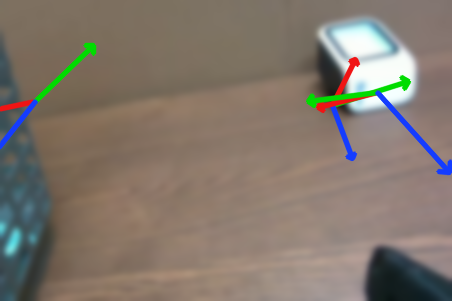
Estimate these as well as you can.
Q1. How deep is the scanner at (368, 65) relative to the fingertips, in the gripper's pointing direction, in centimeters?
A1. About 36.8 centimetres.

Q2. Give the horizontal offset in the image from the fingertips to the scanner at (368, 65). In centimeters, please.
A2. 24.1 centimetres to the right.

